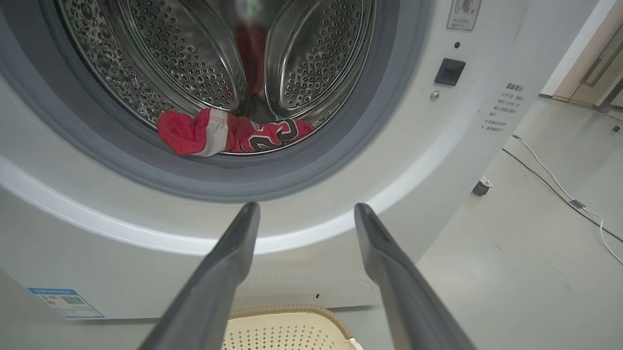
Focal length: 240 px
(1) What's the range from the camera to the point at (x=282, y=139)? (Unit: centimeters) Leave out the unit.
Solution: 30.6
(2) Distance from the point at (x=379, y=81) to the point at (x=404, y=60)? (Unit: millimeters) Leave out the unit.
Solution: 25
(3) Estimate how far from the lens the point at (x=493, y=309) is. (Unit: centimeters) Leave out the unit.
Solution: 52.5
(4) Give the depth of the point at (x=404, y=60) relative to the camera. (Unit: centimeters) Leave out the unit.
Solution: 18.7
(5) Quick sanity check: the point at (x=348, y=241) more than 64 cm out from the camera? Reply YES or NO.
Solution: NO
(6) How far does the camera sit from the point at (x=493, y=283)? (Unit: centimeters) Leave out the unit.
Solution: 58.6
